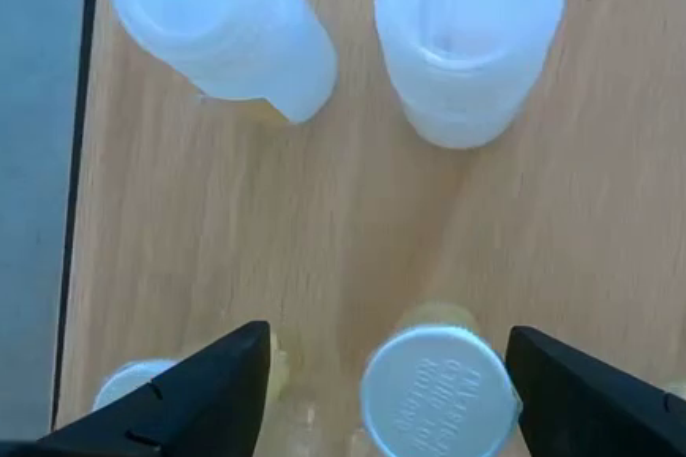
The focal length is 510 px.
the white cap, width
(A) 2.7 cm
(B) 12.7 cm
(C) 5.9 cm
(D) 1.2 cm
A
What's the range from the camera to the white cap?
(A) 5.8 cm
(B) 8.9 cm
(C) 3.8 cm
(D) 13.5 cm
B
